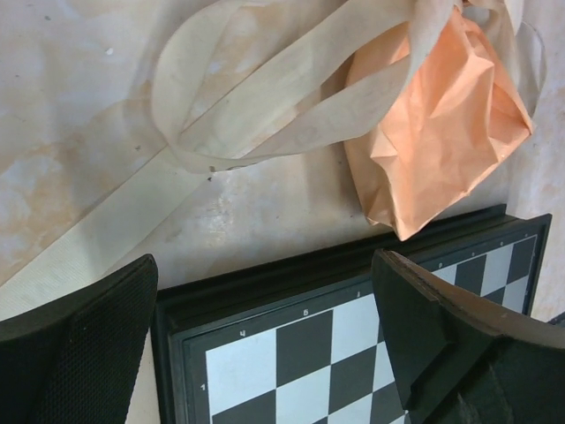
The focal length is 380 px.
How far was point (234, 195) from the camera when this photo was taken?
0.647ft

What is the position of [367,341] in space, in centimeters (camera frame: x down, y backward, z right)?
(7.6, -22.4, 4.9)

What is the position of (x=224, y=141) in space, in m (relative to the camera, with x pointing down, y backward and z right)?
(-0.034, -0.187, -0.029)

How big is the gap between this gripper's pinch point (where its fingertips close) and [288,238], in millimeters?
74

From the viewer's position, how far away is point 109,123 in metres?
0.157

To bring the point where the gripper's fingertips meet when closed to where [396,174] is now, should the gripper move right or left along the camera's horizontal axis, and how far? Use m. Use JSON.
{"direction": "right", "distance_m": 0.062}

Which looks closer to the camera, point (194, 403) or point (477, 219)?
point (194, 403)

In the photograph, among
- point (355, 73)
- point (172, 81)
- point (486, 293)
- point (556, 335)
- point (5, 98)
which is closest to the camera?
point (556, 335)

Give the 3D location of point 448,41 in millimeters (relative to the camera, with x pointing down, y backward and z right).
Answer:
(-87, -195, 84)

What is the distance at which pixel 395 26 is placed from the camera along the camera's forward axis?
172mm

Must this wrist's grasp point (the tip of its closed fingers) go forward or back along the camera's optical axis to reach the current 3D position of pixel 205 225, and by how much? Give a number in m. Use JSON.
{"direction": "forward", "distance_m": 0.043}

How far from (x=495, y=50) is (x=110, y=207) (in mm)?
204

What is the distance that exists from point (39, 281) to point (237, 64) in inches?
5.15

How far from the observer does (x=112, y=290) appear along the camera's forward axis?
10.3 centimetres

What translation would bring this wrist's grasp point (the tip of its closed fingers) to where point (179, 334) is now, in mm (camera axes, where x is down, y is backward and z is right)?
(31, -5, -37)

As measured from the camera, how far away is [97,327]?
0.304 feet

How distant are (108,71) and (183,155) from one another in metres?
0.047

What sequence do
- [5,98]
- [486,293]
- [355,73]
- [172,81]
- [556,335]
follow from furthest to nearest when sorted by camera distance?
[486,293] → [355,73] → [172,81] → [5,98] → [556,335]

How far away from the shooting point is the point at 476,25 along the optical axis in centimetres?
19.6

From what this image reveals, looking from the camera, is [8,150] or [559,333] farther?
[8,150]

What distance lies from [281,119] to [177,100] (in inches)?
2.18

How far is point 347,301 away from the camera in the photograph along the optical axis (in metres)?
0.206

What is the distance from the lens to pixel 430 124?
215 millimetres

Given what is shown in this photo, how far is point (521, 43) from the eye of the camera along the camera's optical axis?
0.992ft

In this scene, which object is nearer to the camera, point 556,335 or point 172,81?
point 556,335

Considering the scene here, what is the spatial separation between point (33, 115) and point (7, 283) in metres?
0.069

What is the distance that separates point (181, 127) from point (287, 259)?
9.7cm
